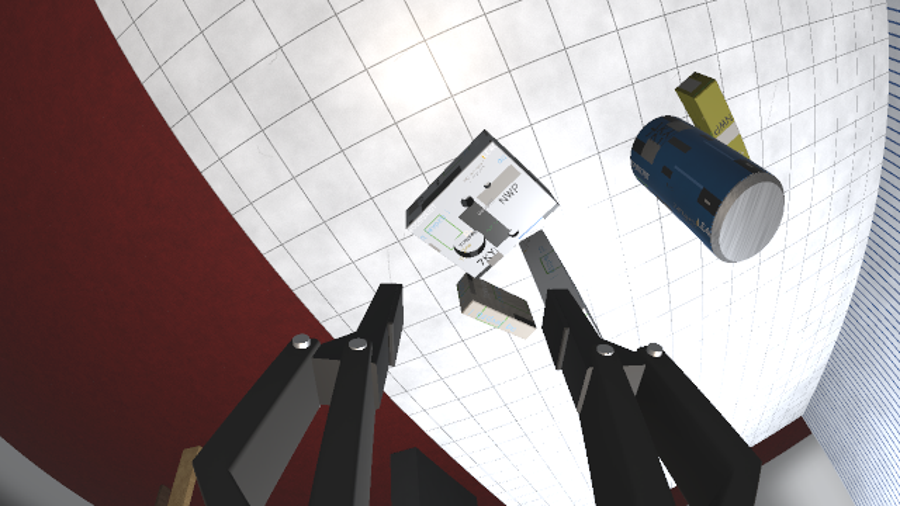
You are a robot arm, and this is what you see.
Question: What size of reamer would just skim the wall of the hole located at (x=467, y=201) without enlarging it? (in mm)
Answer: 9

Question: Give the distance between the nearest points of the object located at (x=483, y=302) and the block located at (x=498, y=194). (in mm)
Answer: 13

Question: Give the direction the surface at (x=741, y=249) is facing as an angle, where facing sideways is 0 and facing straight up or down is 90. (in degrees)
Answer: 90

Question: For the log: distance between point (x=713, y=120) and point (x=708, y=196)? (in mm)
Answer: 98

